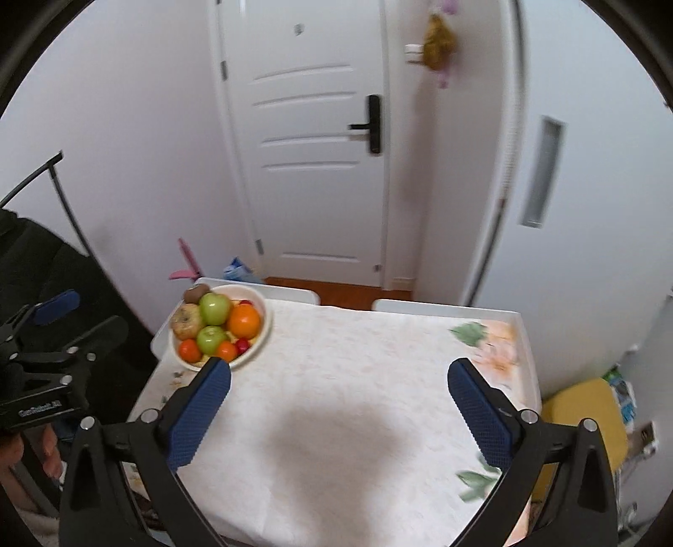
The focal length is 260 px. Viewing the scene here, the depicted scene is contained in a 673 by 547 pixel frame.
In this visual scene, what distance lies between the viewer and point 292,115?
38.28 inches

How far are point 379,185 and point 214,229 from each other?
32.83 inches

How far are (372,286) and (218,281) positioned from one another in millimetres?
1184

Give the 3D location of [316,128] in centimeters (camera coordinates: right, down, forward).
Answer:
(-9.2, -71.7, 100.2)

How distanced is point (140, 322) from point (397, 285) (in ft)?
4.358

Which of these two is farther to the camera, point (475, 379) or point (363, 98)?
point (363, 98)

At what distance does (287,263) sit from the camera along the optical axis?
62.81 inches

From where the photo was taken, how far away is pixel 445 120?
0.623 meters

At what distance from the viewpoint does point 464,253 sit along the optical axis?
19.57 inches

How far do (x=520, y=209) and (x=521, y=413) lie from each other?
1.329ft

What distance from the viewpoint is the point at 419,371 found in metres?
0.367

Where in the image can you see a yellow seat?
(585, 408)

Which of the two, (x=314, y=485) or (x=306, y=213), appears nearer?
(x=314, y=485)

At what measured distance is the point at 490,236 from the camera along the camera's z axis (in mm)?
389

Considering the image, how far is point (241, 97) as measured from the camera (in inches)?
36.40

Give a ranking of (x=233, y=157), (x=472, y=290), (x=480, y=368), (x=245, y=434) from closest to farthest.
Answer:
(x=245, y=434)
(x=480, y=368)
(x=472, y=290)
(x=233, y=157)

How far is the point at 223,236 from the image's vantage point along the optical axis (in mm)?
1263

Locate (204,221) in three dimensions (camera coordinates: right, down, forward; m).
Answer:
(-0.629, -0.315, 1.085)
